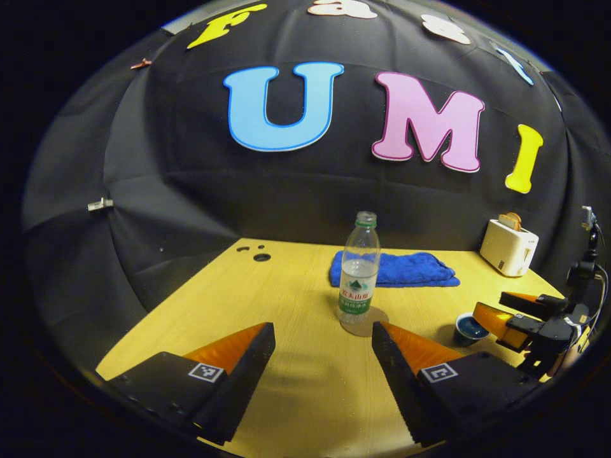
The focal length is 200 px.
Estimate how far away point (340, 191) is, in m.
0.561
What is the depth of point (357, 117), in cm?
45.8
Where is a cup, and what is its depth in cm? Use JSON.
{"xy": [470, 331], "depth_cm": 23.1}
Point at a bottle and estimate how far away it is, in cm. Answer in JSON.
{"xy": [362, 249], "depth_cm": 30.2}
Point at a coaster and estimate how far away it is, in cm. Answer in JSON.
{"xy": [357, 328], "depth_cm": 34.1}
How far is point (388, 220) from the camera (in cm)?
59.3
